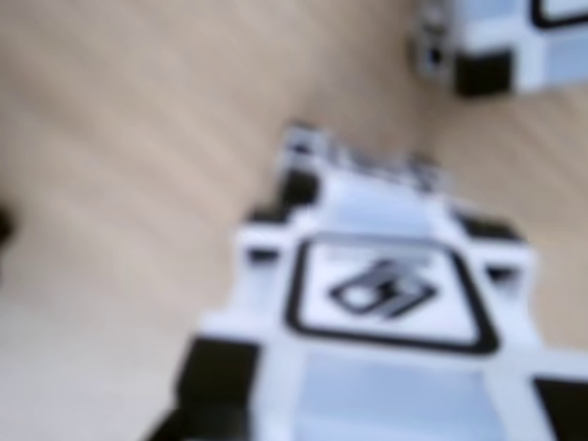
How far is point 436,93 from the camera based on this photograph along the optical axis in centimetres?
14.1

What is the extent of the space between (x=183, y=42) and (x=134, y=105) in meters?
0.032

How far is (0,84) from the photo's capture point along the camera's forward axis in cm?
12.0

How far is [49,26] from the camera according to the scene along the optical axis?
0.114 m

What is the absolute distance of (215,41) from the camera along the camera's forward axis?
0.124 metres

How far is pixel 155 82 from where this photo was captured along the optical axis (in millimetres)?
127

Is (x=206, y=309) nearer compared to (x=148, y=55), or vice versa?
(x=148, y=55)

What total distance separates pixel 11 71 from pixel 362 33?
5.52 inches

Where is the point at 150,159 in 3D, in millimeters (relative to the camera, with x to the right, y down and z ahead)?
(-65, -27, 139)

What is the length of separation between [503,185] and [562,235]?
0.154 ft

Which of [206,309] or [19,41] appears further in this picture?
[206,309]

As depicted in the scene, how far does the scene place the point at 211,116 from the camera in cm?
13.5

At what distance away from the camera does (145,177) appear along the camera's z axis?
5.62 inches

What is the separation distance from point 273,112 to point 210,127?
2.8 centimetres

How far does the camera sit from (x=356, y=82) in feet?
0.448

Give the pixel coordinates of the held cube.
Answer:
(382,353)

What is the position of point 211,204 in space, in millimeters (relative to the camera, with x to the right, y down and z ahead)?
(-39, -8, 151)
